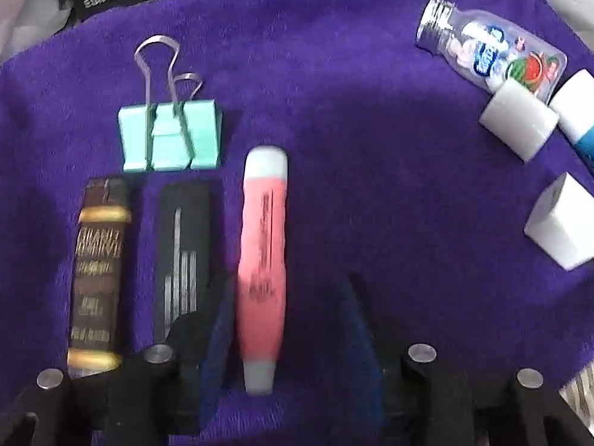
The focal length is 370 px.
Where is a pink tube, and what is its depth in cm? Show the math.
Location: (266, 164)
Edges: (238, 270), (284, 271)
Apparent size = √((284 − 238)² + (271 − 270)²) = 46 px
Actual size ≈ 1.6 cm
Distance = focal length × actual size / apparent size = 370 × 1.6 / 46 = 12.9 cm
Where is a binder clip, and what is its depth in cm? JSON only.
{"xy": [180, 134], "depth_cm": 14.3}
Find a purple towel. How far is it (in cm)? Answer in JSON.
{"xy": [403, 194], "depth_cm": 14.7}
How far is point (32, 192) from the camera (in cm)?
13.3
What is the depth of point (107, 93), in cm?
16.1
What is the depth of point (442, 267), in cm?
13.3
